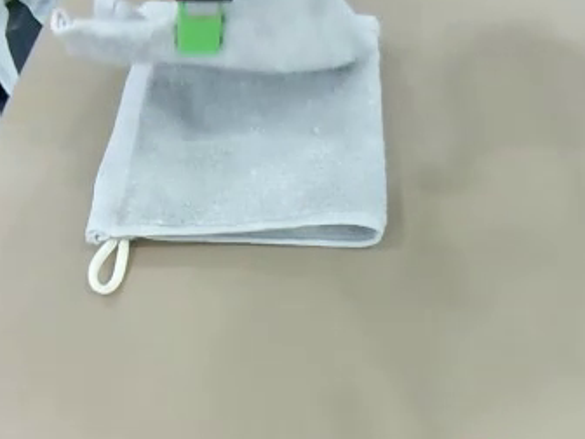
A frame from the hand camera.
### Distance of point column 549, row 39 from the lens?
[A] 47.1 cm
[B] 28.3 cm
A

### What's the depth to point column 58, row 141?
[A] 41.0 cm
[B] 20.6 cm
A

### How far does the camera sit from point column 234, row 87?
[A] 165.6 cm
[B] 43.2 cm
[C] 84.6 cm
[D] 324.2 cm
B

